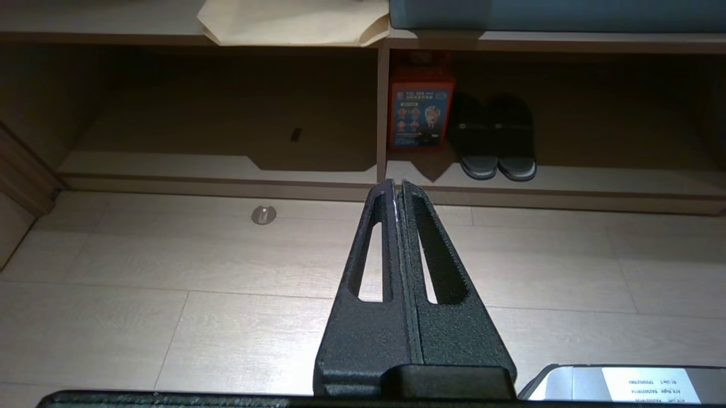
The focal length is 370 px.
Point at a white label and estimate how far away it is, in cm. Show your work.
Position in the image: (651, 384)
Edges: (607, 384), (693, 386)
Size in the image = sqrt((693 - 607)**2 + (386 - 384)**2) = 86 px
True size ~ 9.7 cm
Distance = focal length * true size / size in the image = 370 * 9.7 / 86 = 41.7 cm
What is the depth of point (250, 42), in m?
0.547
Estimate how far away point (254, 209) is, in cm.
90.2
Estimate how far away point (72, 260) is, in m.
0.835
